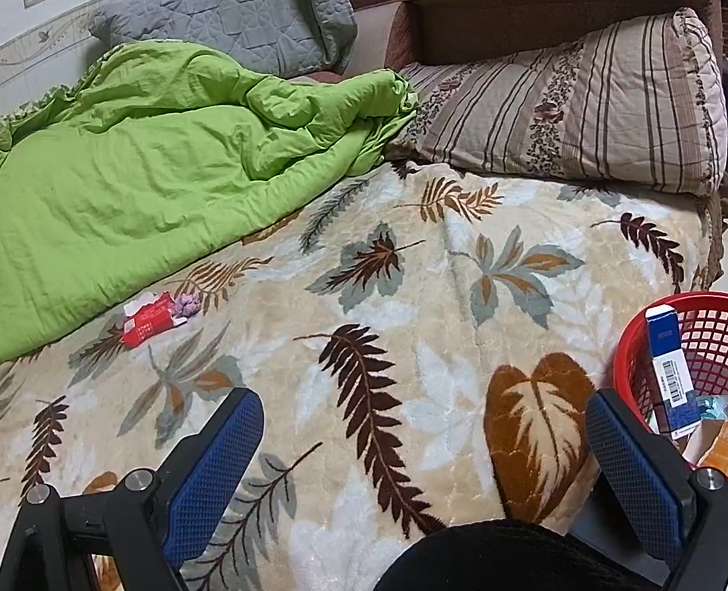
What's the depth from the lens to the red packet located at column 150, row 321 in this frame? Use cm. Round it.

That's 46 cm.

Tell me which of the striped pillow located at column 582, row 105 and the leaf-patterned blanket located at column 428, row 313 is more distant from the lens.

The striped pillow is the more distant one.

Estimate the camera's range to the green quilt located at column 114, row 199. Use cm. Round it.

Depth: 61 cm.

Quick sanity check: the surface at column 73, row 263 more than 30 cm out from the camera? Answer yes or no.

yes

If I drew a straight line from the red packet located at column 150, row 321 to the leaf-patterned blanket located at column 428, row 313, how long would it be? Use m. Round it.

Just about 0.33 m.

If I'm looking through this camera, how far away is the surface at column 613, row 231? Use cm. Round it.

Maybe 41 cm.

